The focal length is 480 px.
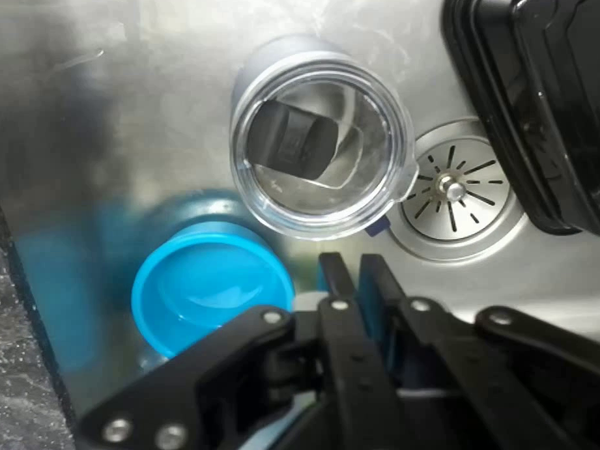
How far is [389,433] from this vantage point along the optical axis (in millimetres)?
75

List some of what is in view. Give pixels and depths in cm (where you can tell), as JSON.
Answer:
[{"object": "bright blue container", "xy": [210, 284], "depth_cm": 38.4}, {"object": "clear lid", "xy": [279, 193]}]

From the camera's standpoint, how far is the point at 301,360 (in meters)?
0.123

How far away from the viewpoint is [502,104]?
0.330 meters

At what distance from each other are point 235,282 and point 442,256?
0.170 m

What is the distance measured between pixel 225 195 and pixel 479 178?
0.194m

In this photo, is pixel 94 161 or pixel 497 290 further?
pixel 497 290

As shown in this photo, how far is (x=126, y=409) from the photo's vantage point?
0.282 feet

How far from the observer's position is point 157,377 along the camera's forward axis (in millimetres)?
96

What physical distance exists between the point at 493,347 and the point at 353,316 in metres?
0.033

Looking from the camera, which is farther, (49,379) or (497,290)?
(497,290)

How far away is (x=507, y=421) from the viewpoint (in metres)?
0.080

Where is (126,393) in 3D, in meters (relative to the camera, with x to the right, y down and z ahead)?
(-0.034, 0.033, 0.091)

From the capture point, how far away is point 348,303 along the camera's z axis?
0.423 ft

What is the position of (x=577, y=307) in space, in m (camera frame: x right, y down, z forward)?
(0.238, 0.071, 0.429)

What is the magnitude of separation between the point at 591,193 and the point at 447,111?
0.350 ft

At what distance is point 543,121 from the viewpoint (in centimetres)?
30.8

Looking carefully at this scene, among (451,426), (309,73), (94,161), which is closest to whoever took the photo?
(451,426)
